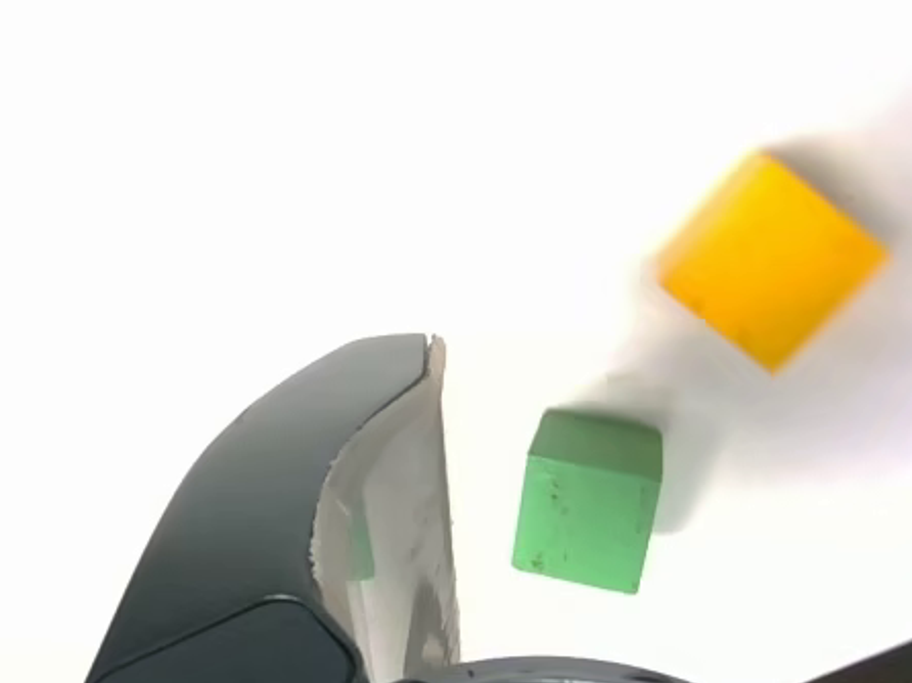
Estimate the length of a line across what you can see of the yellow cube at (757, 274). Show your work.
True size ≈ 4.2 cm
Edge pixels: (713, 330), (822, 195)
Size in the image = √((822 - 713)² + (330 - 195)²) = 174 px
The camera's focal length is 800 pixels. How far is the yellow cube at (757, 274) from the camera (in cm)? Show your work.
Distance = focal length · true size / size in the image = 800 · 4.2 / 174 = 19.3 cm
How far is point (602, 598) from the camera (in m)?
0.290
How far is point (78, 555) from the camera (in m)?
0.345
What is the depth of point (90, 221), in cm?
28.7
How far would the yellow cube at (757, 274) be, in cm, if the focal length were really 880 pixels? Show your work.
Distance = focal length · true size / size in the image = 880 · 4.2 / 174 = 21.2 cm
